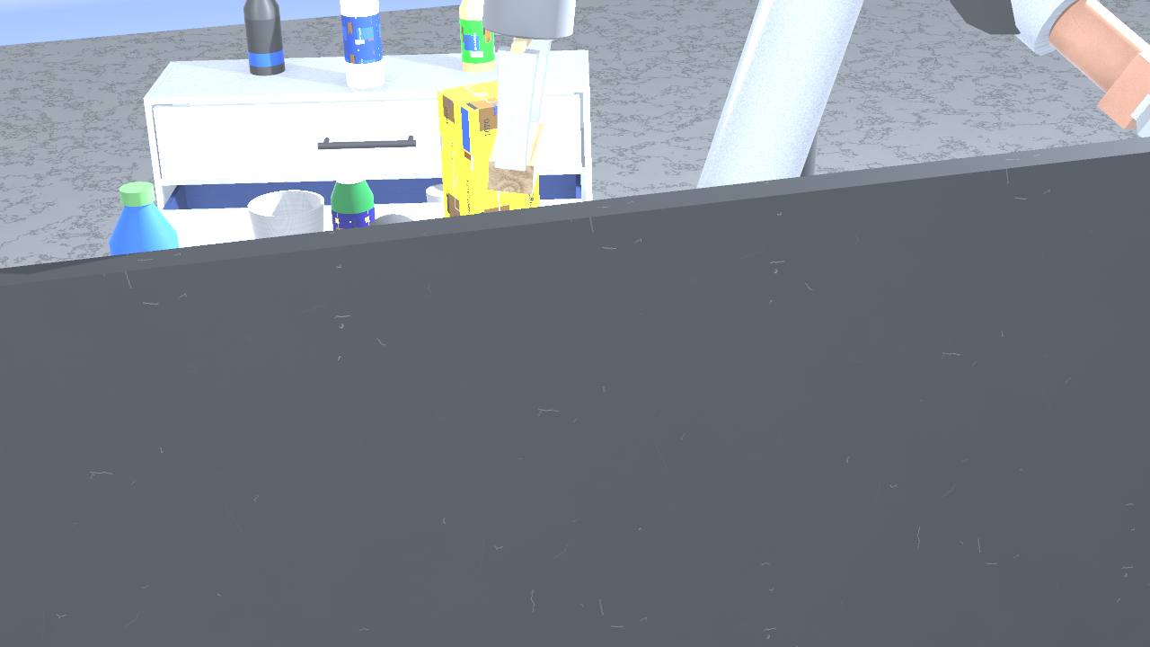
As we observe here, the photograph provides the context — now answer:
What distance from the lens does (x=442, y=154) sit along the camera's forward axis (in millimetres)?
1711

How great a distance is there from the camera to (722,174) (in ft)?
4.092

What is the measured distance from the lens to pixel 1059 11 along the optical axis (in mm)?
1283

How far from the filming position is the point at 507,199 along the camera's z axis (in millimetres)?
1679

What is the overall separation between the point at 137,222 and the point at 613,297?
89.6 cm

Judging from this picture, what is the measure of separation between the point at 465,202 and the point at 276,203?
20.1 cm

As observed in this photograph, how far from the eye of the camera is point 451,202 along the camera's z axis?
5.630 feet

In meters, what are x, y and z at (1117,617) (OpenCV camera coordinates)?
(0.289, 0.157, 0.946)

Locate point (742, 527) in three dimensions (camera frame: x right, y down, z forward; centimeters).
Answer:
(8.2, 9.9, 86.3)

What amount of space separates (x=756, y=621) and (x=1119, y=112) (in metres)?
0.553

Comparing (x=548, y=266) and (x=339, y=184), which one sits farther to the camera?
(x=339, y=184)

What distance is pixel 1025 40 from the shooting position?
4.291 feet

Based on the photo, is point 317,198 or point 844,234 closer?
point 844,234

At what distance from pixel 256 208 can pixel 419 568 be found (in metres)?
0.960

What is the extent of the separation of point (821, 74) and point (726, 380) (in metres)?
0.440

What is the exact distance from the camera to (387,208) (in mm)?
2748

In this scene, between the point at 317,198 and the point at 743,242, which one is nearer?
the point at 743,242

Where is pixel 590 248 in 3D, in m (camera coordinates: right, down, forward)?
(0.007, -0.033, 0.784)

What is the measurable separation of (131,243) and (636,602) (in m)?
0.865

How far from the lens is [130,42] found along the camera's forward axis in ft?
18.918

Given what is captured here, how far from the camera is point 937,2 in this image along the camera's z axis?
234.40 inches
